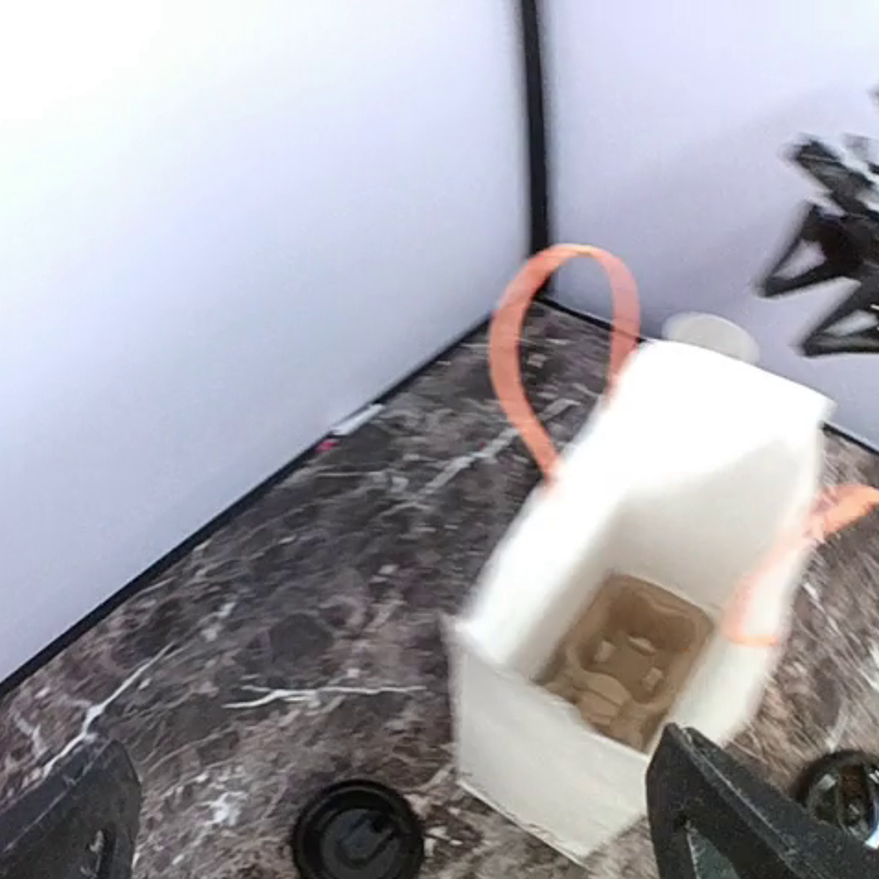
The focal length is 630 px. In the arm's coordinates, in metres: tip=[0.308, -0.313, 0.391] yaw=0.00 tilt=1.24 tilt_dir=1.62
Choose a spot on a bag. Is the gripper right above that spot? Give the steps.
Bag: pixel (714, 489)
Spot straight below the gripper: below the picture
Gap right in the picture: about 0.182 m
Gap up in the picture: about 0.217 m
Picture right, in the arm's axes = (cos(yaw), sin(yaw)) = (cos(0.00), sin(0.00)) = (1.000, 0.000)
Picture up, in the arm's axes = (-sin(yaw), cos(yaw)) = (0.000, 1.000)
Move = gap right * picture right + gap up * picture up = 0.182 * (1.000, 0.000) + 0.217 * (0.000, 1.000) = (0.182, 0.217) m
New position = tip + move = (0.308, -0.313) + (0.182, 0.217) = (0.490, -0.096) m
Distance to move = sqrt(0.182^2 + 0.217^2) = 0.283 m
Lined up (within 0.02 m)? 0.283 >= 0.02, so no
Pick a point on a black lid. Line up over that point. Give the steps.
Black lid: pixel (356, 833)
Spot straight below the gripper: below the picture
Gap right in the picture: about -0.073 m
Gap up in the picture: about 0.064 m
Picture right, in the arm's axes = (cos(yaw), sin(yaw)) = (cos(0.00), sin(0.00)) = (1.000, 0.000)
Picture up, in the arm's axes = (-sin(yaw), cos(yaw)) = (0.000, 1.000)
Move = gap right * picture right + gap up * picture up = -0.073 * (1.000, 0.000) + 0.064 * (0.000, 1.000) = (-0.073, 0.064) m
New position = tip + move = (0.308, -0.313) + (-0.073, 0.064) = (0.235, -0.249) m
Distance to move = sqrt((-0.073)^2 + 0.064^2) = 0.097 m
Already lined up (within 0.02 m)? 0.097 >= 0.02, so no
